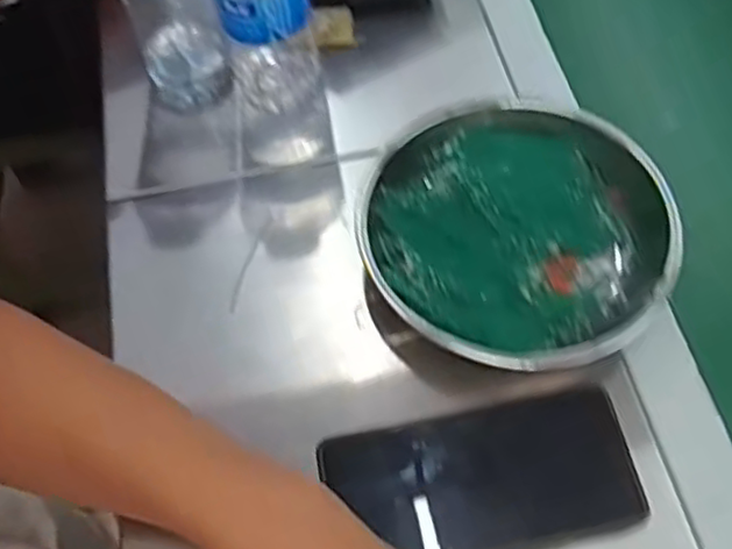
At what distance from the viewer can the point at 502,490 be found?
39.7 centimetres

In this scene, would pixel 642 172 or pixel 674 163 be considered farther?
pixel 674 163

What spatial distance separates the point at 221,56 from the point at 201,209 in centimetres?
15.7

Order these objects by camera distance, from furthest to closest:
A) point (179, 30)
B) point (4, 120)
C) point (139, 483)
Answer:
point (4, 120) → point (179, 30) → point (139, 483)

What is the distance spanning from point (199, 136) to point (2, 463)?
0.349 metres

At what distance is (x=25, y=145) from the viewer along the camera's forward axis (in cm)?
94.8

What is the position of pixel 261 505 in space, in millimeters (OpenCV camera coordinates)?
(-46, 102, 333)

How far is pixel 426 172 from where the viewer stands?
19.95 inches

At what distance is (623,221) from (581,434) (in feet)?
0.495

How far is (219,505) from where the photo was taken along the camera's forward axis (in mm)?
332

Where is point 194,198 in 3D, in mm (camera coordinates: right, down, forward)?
(-148, -66, 656)

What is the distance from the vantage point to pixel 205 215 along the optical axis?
68.4 centimetres

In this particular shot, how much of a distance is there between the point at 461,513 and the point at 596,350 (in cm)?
11.4

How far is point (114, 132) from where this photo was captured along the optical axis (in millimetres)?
739

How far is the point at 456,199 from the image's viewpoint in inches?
18.85

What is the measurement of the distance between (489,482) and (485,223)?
0.497 ft

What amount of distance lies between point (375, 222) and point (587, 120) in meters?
0.156

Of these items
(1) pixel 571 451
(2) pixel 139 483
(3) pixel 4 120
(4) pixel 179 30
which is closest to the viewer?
(2) pixel 139 483

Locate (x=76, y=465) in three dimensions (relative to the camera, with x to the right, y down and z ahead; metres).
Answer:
(-0.135, 0.089, 0.352)

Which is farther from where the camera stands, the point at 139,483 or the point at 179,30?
the point at 179,30

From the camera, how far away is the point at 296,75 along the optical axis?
0.569 metres

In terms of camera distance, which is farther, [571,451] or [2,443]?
[571,451]

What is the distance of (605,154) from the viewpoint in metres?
0.490
